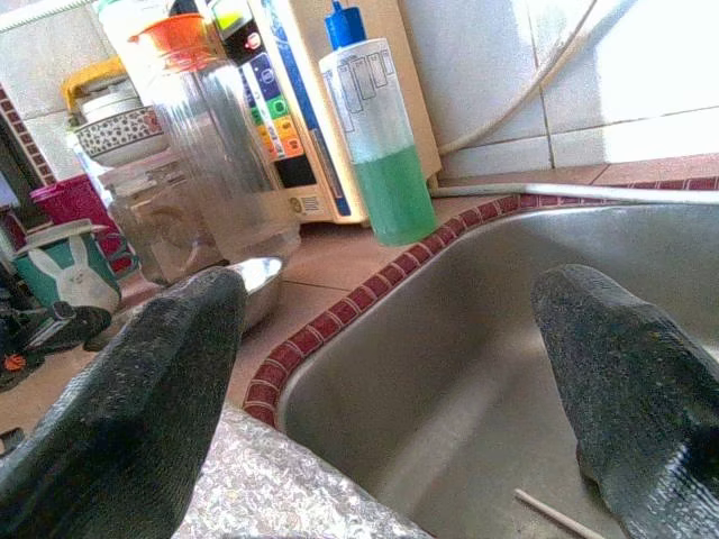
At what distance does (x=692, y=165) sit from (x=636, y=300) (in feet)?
1.217

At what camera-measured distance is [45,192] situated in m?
0.669

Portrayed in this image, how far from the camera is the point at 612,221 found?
14.31 inches

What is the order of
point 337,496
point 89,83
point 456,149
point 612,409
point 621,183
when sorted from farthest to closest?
point 89,83 > point 456,149 > point 621,183 > point 337,496 > point 612,409

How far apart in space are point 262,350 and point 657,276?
12.37 inches

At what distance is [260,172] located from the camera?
1.587 feet

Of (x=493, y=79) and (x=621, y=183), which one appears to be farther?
(x=493, y=79)

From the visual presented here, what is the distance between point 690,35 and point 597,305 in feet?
1.292

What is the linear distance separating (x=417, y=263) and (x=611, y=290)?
30.1 cm

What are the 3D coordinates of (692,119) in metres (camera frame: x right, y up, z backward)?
(0.276, 0.120, -0.372)

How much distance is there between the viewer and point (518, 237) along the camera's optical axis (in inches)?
16.28

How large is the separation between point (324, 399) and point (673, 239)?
286 mm

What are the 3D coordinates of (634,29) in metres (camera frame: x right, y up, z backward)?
(0.227, 0.194, -0.371)

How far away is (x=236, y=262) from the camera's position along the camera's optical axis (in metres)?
0.499

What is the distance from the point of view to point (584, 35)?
15.50 inches

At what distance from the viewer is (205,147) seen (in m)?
0.458

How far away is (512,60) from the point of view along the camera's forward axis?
17.54 inches

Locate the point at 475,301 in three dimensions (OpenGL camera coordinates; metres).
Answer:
(0.109, -0.035, -0.424)

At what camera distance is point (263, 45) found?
1.357 ft

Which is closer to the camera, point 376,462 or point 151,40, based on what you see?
point 376,462

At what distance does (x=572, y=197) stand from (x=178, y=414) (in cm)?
39.4

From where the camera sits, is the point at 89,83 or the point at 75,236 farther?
the point at 89,83

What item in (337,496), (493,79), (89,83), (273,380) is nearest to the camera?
(337,496)
